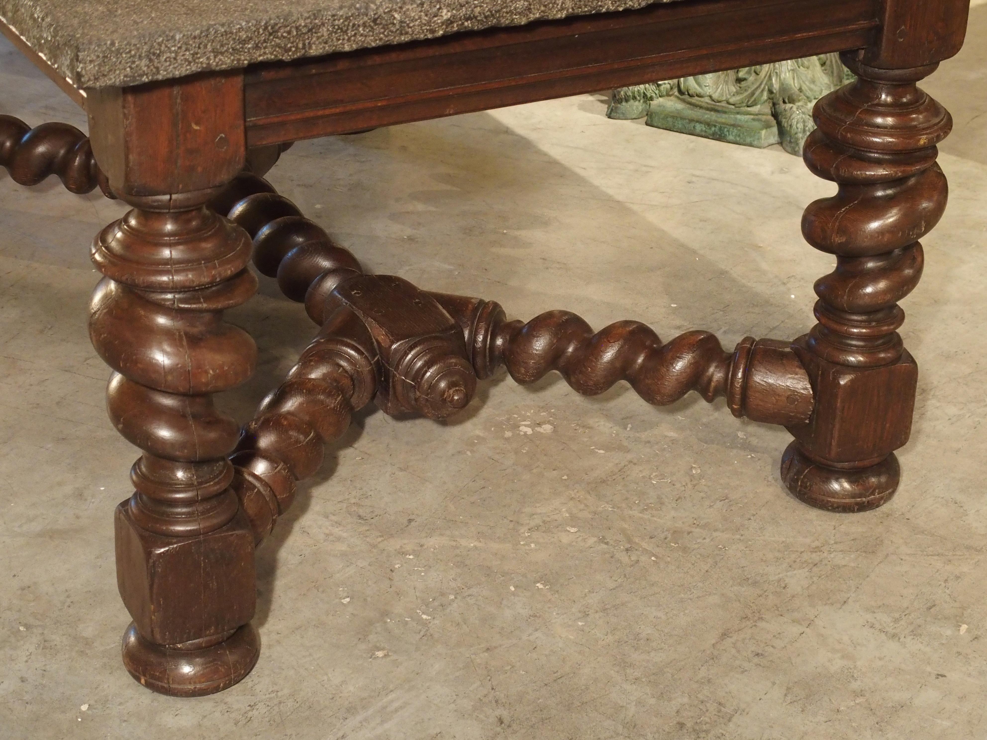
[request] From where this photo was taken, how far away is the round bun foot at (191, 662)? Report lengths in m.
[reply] 2.14 m
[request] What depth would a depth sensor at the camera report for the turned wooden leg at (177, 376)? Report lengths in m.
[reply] 1.97 m
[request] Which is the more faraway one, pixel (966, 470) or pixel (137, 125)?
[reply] pixel (966, 470)
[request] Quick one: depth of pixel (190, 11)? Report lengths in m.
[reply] 1.82 m
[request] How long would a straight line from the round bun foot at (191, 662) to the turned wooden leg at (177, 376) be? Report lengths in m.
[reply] 0.36 m
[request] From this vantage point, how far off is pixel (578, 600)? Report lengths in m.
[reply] 2.29 m
